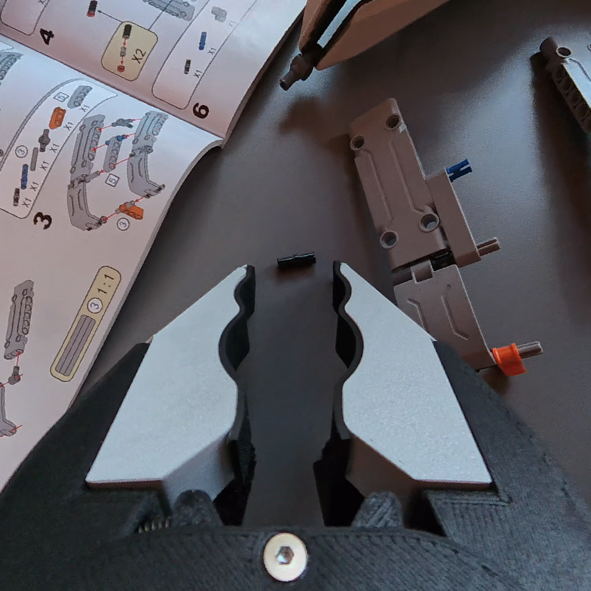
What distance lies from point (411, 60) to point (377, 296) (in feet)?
0.450

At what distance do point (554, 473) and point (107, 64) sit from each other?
8.49 inches

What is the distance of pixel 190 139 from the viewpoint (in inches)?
6.08

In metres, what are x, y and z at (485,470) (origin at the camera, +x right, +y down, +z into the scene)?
(0.033, 0.031, 0.064)

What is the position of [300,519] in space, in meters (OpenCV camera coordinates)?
(0.002, 0.085, 0.137)

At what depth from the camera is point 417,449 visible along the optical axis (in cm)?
6.8

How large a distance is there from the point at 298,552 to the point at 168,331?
64 millimetres

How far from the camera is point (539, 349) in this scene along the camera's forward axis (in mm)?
131

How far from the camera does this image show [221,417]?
2.92 inches

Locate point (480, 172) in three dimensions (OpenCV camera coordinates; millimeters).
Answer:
(85, -56, 170)

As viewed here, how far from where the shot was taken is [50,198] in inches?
5.72

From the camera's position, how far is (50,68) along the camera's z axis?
0.162m

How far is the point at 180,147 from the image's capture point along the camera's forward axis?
0.150 m

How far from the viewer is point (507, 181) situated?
0.554 ft

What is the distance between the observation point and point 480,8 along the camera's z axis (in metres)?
0.188

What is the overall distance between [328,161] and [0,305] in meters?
0.148
